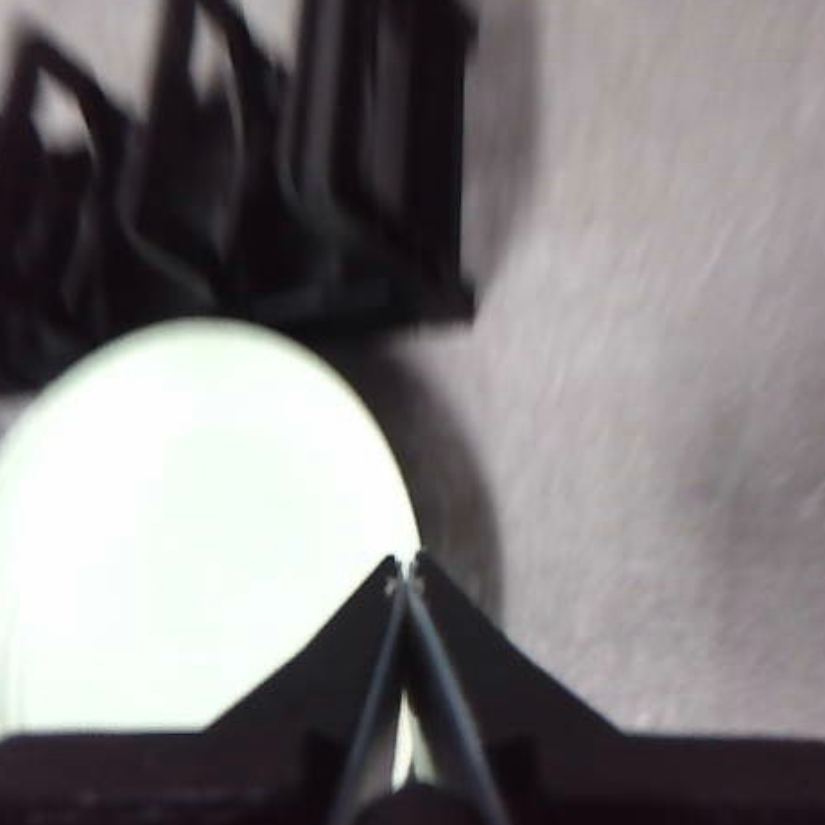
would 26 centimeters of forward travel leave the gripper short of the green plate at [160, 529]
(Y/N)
N

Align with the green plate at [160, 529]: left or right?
left

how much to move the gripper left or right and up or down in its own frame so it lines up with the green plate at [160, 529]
8.5 centimeters left, 6.5 centimeters down

